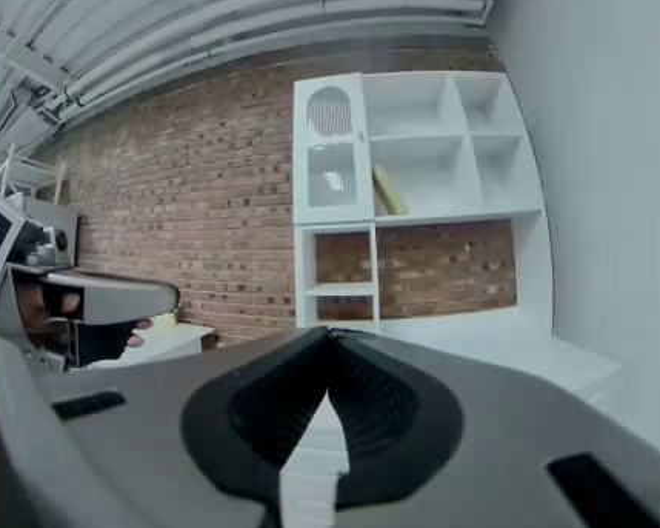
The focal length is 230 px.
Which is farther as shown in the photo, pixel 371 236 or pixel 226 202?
pixel 226 202

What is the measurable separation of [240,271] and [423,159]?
1.126m

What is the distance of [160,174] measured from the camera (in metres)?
1.308

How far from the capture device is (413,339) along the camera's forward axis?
1.006 metres

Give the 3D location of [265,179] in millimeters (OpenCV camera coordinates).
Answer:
(-366, -465, 1207)

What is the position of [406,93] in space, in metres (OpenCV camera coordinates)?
(0.376, -0.793, 0.877)

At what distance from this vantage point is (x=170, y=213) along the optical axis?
1.306 m

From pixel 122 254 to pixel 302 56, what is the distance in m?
1.927

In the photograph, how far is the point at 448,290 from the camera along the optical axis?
43.80 inches

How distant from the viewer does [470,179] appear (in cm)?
79.1

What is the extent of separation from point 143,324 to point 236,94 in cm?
162.2

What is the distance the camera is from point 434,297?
1124mm

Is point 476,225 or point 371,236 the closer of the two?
point 371,236

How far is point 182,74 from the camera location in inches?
49.91

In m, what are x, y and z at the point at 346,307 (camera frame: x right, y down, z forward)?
(0.083, 0.215, 1.167)

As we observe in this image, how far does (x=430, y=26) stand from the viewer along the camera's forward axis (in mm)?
971

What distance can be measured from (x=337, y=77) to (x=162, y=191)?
1.332 m

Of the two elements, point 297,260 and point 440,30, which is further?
point 440,30

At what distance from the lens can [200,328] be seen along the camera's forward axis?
1.266 metres

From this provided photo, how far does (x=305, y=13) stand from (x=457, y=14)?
969 millimetres

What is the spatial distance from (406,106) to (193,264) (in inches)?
59.42
